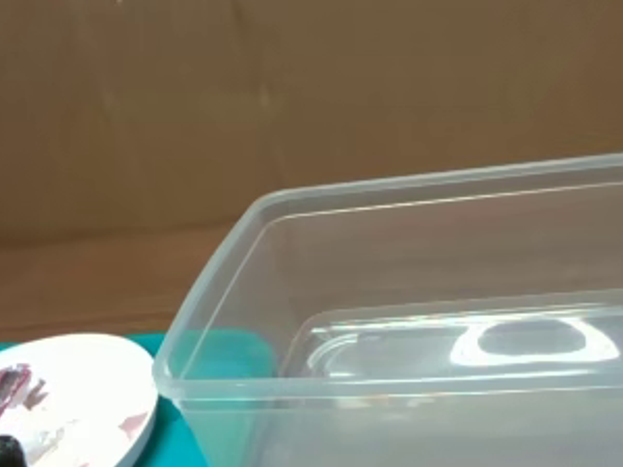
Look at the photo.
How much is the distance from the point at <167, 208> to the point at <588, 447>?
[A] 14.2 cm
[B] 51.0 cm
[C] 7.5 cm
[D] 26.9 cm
B
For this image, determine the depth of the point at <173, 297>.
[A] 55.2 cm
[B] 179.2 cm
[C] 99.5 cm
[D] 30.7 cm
A
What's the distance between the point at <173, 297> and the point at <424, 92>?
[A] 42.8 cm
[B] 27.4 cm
B
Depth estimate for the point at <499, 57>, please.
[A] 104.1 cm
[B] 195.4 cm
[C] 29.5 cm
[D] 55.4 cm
D
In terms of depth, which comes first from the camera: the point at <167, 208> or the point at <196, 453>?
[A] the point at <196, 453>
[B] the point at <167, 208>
A
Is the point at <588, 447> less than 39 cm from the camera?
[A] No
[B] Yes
B
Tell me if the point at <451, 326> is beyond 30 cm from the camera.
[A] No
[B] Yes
B
